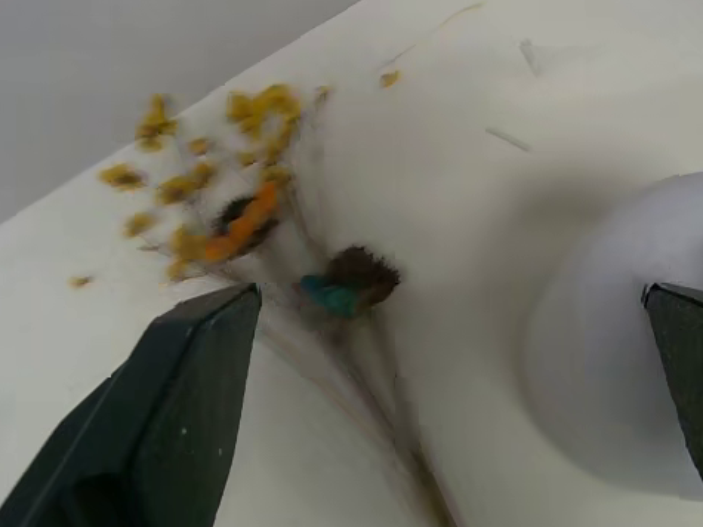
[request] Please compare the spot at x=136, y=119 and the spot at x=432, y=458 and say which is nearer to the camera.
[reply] spot at x=432, y=458
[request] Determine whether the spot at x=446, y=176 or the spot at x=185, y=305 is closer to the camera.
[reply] spot at x=185, y=305
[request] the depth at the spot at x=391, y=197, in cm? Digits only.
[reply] 21.8
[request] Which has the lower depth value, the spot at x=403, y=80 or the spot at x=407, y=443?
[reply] spot at x=407, y=443
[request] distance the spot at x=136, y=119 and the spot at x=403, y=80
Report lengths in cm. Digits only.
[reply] 11.1
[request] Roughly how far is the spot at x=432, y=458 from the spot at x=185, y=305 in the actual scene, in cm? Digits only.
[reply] 11.7
